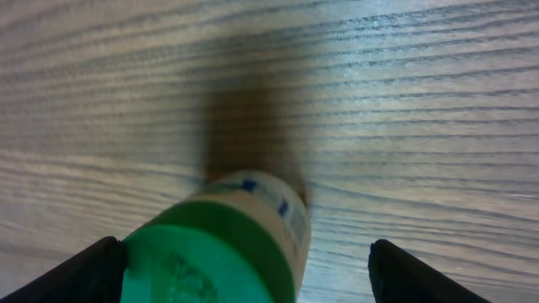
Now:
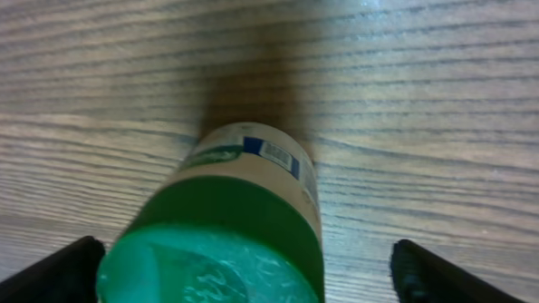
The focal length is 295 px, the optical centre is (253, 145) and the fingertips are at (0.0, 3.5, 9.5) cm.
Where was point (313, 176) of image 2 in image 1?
[303, 215]
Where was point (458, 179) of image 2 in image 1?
[432, 220]
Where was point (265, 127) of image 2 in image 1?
[263, 173]
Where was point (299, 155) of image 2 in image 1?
[290, 197]
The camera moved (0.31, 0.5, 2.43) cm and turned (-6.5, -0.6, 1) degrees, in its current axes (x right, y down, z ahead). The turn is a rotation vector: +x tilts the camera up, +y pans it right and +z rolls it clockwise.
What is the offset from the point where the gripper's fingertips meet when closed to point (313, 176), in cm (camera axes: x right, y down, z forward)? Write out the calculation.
In image 1: (303, 215)
Lens distortion: small
Corrected for the turn = (303, 215) rotated by (6.5, 0.6, -1) degrees = (306, 180)
Shift in x = 306 - 313 = -7 px, too small to triangulate
Estimated depth ≈ 13.7 cm
Right of the camera = (x - centre x) * depth / focal length = (313 - 253) * 13.7 / 295 = 2.8 cm
Down from the camera = (y - centre y) * depth / focal length = (176 - 145) * 13.7 / 295 = 1.4 cm
Offset = (right, down, depth) - fingertips = (2.8, 1.4, 13.7) - (0.0, 3.5, 9.5) = (2.8, -2.1, 4.2) cm
Is that point where the fingertips would close? no
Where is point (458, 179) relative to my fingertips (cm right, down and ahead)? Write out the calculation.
In image 1: (432, 220)
Lens distortion: small
Corrected for the turn = (432, 220) rotated by (6.5, 0.6, -1) degrees = (433, 183)
Shift in x = 433 - 458 = -25 px
Pixels from centre = 433 - 253 = 180 px
Depth = (focal length * move right - pixels from centre * move ahead) / shift = (295 * 0.31 - 180 * 2.43) / (-25) = (91.45 - 437.4) / (-25) = -345.95 / (-25) = 13.8 cm
Right of the camera = (x - centre x) * depth / focal length = (458 - 253) * 13.8 / 295 = 9.6 cm
Down from the camera = (y - centre y) * depth / focal length = (179 - 145) * 13.8 / 295 = 1.6 cm
Offset = (right, down, depth) - fingertips = (9.6, 1.6, 13.8) - (0.0, 3.5, 9.5) = (9.6, -1.9, 4.3) cm
Is that point where the fingertips would close? no
